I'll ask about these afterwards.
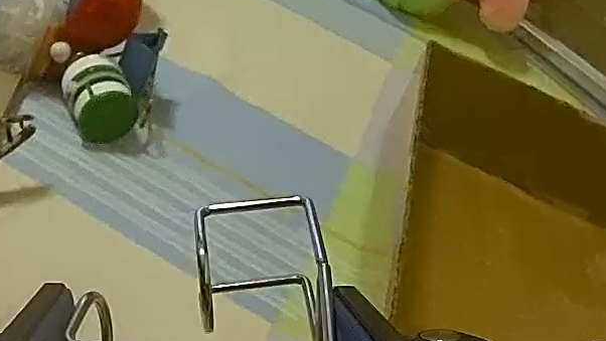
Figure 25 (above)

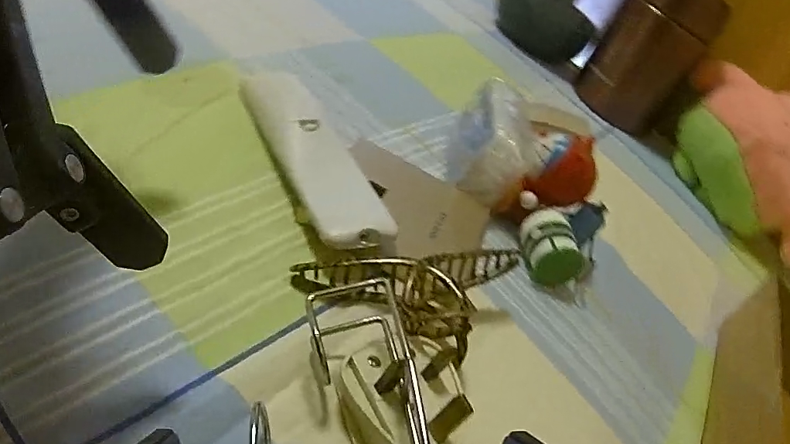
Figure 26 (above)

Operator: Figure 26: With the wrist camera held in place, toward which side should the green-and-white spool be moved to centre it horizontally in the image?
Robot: left
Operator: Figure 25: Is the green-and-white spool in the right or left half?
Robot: left
